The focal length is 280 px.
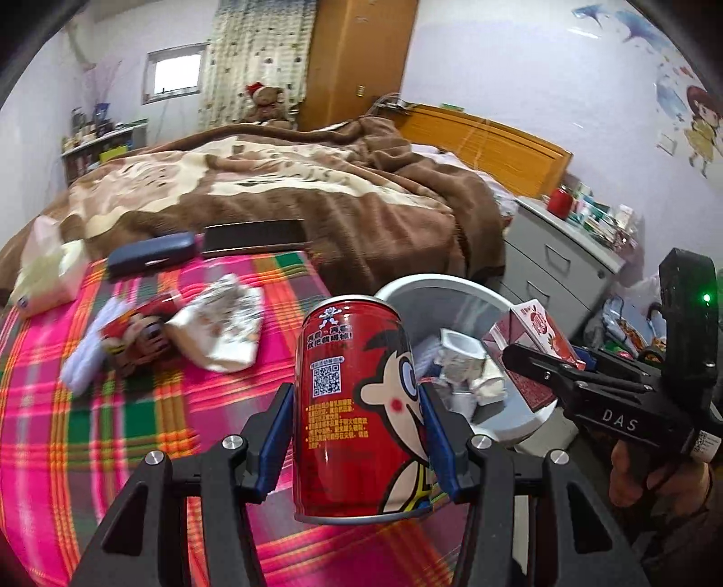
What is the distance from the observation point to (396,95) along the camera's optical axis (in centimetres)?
157.7

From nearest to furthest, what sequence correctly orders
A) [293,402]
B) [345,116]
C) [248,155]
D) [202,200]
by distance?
[293,402], [202,200], [248,155], [345,116]

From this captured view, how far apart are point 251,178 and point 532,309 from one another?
2.833ft

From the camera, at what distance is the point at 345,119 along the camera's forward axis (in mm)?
1608

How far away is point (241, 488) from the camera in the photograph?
0.059 m

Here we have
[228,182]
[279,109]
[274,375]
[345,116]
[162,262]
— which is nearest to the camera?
[274,375]

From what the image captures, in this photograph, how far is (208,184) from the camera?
2.205ft

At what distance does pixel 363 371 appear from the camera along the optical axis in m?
0.091

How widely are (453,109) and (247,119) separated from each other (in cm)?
169.9

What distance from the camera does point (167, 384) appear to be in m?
0.193

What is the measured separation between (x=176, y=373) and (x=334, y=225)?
49.5 centimetres

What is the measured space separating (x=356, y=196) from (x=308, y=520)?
0.705m

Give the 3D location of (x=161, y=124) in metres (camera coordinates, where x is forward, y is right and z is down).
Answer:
(1.491, -1.694, -1.660)

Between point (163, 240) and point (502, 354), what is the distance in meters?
0.408

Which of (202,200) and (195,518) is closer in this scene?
(195,518)

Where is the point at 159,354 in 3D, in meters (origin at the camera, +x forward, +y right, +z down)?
(0.195, -0.174, 0.033)

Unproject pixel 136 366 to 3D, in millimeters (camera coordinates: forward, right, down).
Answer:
(178, -190, 42)

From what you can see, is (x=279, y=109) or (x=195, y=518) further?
(x=279, y=109)

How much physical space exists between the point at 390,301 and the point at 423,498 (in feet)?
0.864

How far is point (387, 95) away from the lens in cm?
147.9

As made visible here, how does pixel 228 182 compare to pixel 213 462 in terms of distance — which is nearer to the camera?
pixel 213 462

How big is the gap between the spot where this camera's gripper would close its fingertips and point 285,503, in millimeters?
103

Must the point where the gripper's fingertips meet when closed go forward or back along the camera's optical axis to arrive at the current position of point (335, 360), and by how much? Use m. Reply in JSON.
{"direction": "back", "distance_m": 0.036}

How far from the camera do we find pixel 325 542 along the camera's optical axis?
0.133m

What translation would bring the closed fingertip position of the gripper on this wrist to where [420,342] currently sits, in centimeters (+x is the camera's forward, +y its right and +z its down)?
(27.3, 9.0, 0.2)

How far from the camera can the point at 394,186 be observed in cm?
85.3

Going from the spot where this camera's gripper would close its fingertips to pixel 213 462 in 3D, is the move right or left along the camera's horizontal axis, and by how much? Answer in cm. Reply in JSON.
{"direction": "left", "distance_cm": 4.0}
